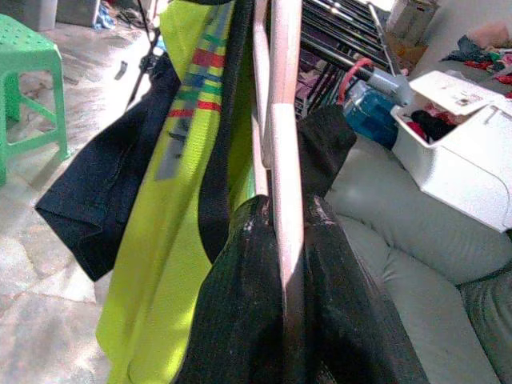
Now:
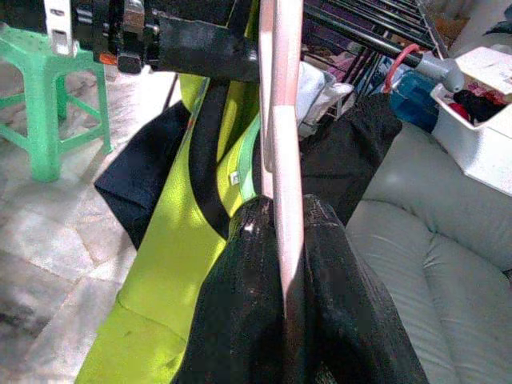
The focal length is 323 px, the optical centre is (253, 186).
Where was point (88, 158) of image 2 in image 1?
[40, 164]
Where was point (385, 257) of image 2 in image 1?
hidden
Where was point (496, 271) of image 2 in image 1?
[449, 285]
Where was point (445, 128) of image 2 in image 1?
[403, 145]
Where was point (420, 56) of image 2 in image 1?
[371, 70]
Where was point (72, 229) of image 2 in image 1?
[15, 239]
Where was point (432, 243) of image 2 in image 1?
[390, 258]
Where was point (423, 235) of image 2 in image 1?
[382, 250]
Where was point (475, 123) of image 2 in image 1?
[430, 142]
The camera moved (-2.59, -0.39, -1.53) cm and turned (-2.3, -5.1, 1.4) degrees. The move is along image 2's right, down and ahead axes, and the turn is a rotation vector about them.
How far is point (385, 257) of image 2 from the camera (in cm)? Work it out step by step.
In image 1: hidden, so can't triangulate
Depth by eye ≈ 70.3 cm
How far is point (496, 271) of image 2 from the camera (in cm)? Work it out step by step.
In image 1: (449, 285)
Lens distortion: small
Corrected for the turn = (449, 285) rotated by (2.3, 5.1, -1.4) degrees = (490, 271)
Shift in x = 490 - 496 = -6 px, too small to triangulate
Depth by eye ≈ 84.0 cm
